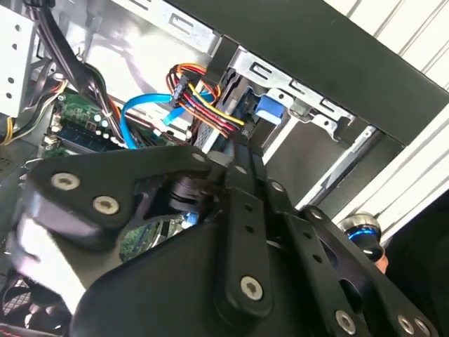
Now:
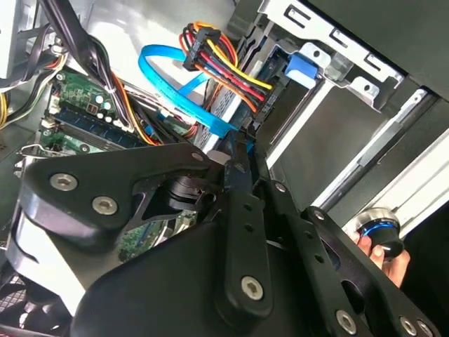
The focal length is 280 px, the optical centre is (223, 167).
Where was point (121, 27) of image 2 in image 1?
[117, 53]
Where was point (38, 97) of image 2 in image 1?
[41, 116]
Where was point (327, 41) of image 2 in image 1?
[287, 89]
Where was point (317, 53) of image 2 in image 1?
[281, 95]
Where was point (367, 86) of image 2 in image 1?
[327, 122]
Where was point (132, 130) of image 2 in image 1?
[127, 146]
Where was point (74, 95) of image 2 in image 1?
[74, 114]
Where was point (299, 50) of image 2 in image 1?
[267, 94]
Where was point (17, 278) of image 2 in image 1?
[21, 281]
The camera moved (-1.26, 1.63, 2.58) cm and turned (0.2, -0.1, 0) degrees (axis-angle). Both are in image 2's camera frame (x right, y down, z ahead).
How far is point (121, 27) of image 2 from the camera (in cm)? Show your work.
In image 1: (117, 53)
Lens distortion: small
Without the rotation = (117, 53) rotated by (-0.2, 0.1, 0) degrees = (118, 54)
Shift in y = 54 − 27 = 27 px
Pixels from centre = 54 − 167 = -113 px
Depth = (focal length × move down − pixels from centre × move ahead) / shift = (280 × 1.63 − (-113) × 2.58) / 27 = (456.4 − (-291.54)) / 27 = 747.94 / 27 = 27.7 cm
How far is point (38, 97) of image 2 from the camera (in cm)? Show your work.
In image 1: (41, 116)
Lens distortion: small
Without the rotation = (41, 116) rotated by (-0.2, 0.1, 0) degrees = (42, 117)
Shift in y = 117 − 97 = 20 px
Pixels from centre = 117 − 167 = -50 px
Depth = (focal length × move down − pixels from centre × move ahead) / shift = (280 × 1.63 − (-50) × 2.58) / 20 = (456.4 − (-129)) / 20 = 585.4 / 20 = 29.3 cm
